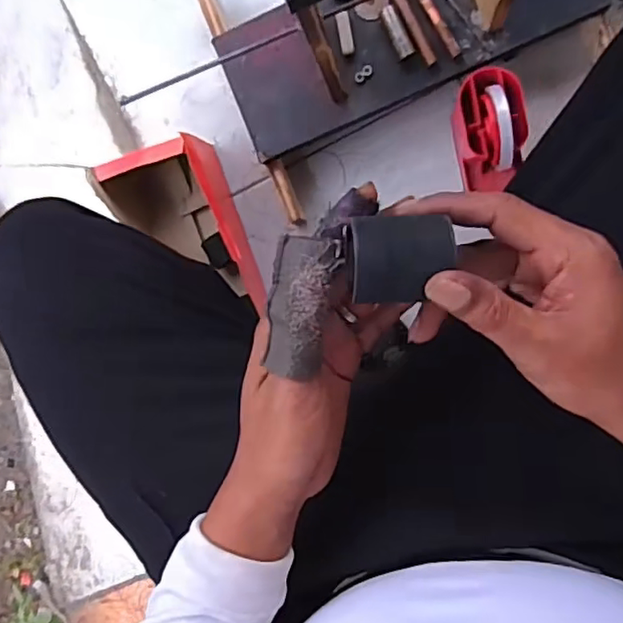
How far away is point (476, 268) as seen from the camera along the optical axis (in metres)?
0.327

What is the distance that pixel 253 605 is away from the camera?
350 mm

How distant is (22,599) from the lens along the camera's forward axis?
858mm

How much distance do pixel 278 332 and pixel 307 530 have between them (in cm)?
17.1

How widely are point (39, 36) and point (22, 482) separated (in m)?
0.616

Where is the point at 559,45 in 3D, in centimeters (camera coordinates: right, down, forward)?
(28.5, -30.6, 69.2)

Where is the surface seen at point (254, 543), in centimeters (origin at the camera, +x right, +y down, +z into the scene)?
(-3.2, 13.2, 34.2)

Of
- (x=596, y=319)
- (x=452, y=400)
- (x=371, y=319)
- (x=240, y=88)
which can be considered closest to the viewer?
(x=596, y=319)

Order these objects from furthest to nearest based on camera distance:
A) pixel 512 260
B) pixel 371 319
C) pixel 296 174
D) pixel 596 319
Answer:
pixel 296 174 > pixel 371 319 > pixel 512 260 > pixel 596 319

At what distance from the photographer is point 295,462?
1.056 feet

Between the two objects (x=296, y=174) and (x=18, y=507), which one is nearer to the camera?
(x=296, y=174)

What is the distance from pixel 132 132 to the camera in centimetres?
77.4

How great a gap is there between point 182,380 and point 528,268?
0.303 metres

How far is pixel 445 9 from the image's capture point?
0.646 meters

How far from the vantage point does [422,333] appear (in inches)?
13.85

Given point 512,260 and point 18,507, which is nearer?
point 512,260

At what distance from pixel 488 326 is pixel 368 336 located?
0.366 feet

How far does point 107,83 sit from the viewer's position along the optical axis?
0.776 m

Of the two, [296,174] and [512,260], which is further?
[296,174]

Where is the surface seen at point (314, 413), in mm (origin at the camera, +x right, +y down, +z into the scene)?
(1, 53, 316)

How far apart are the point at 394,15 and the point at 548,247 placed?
45.1 centimetres

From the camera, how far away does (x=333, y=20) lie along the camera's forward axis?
2.144 ft

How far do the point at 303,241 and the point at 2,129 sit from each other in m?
0.688
